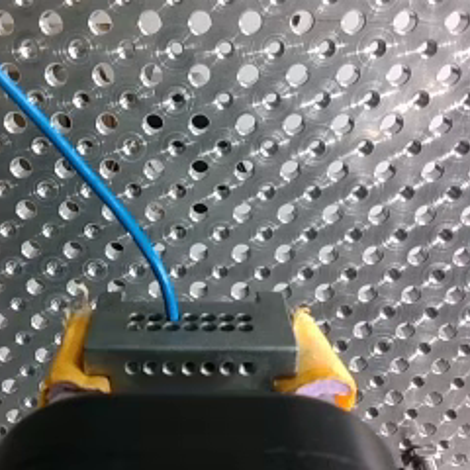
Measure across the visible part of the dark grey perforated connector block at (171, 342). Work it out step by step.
True size ≈ 3.9 cm
Edges: (86, 344), (294, 341)
Size in the image = √((294 − 86)² + (344 − 341)²) = 208 px
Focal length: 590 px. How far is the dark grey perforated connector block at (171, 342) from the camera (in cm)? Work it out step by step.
Distance = focal length × true size / size in the image = 590 × 3.9 / 208 = 11.1 cm
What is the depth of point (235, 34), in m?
0.238
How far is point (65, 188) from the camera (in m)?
0.269
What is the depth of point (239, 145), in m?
0.256
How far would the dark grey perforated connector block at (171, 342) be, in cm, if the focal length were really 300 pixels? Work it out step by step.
Distance = focal length × true size / size in the image = 300 × 3.9 / 208 = 5.6 cm
